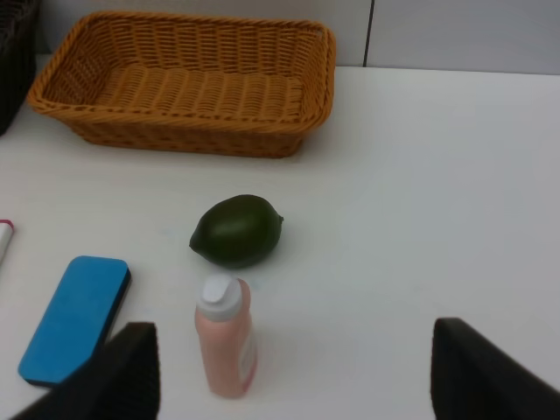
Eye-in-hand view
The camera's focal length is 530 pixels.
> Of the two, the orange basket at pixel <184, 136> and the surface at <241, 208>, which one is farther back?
The orange basket at pixel <184, 136>.
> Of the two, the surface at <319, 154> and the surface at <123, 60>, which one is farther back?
The surface at <123, 60>.
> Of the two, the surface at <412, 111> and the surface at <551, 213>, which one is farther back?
The surface at <412, 111>.
